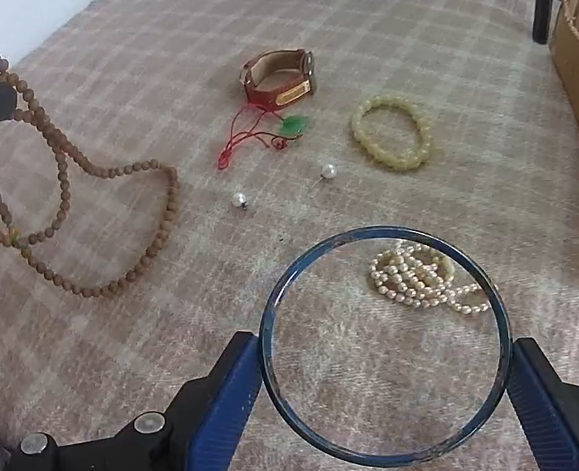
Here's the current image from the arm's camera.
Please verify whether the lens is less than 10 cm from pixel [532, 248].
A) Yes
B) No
B
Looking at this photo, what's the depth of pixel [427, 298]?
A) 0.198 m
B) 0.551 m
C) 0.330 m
A
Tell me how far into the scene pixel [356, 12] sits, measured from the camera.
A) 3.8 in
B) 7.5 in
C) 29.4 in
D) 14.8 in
D
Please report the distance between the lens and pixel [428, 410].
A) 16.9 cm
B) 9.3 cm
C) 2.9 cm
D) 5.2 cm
A
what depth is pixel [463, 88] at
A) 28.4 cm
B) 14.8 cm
A
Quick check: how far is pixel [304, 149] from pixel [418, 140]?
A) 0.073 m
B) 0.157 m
A
